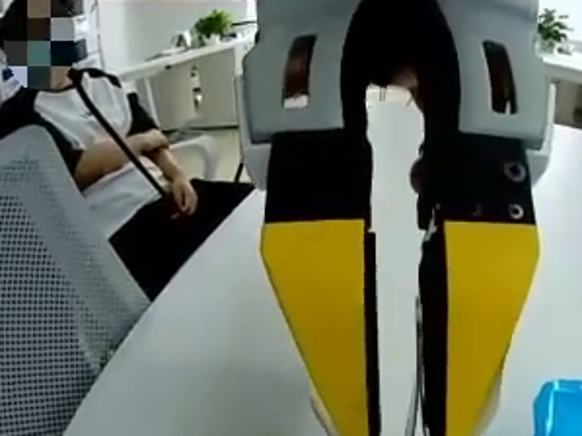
Estimate depth: the spot at pixel 382,349. Answer in meters.
0.218m or so.
Estimate depth: the spot at pixel 172,74. Answer in meters.
3.651m or so.
Estimate depth: the spot at pixel 230,57. Answer in meters.
3.217m or so.
Estimate depth: the spot at pixel 296,300. Answer in meters.
0.078m or so.
Estimate depth: the spot at pixel 127,215. Answer in meters.
0.831m or so.
Estimate depth: the spot at pixel 454,267. Answer in meters.
0.075m or so.
